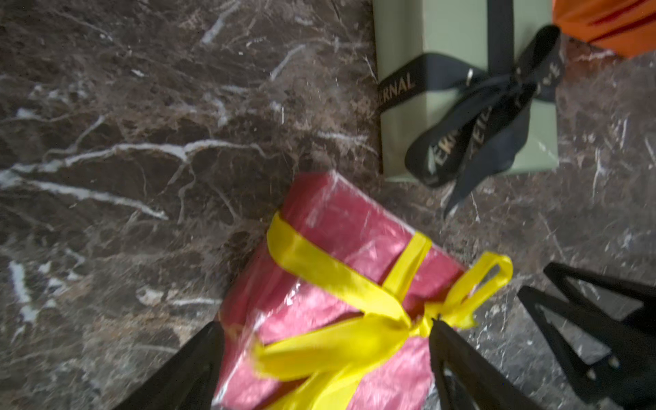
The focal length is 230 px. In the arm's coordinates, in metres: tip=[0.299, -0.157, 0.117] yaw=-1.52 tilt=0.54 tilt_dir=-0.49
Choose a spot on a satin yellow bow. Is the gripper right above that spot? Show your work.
Satin yellow bow: pixel (337, 343)
Where the gripper would land: (308, 302)
Offset right in the image: about 0.017 m
Offset up in the image: about -0.024 m
Image right, in the arm's axes = (cos(yaw), sin(yaw)) = (cos(-1.52), sin(-1.52)) = (0.051, -0.999)
Image up, in the arm's axes = (-sin(yaw), cos(yaw)) = (0.999, 0.051)
Move = offset right * image right + offset up * image up = 0.017 * (0.051, -0.999) + (-0.024) * (0.999, 0.051) = (-0.023, -0.018) m
New position = tip + move = (0.299, -0.157) + (-0.023, -0.018) = (0.276, -0.175) m
Length of the move = sqrt((-0.023)^2 + (-0.018)^2) = 0.029 m
Lined up (within 0.02 m)? 0.029 >= 0.02, so no
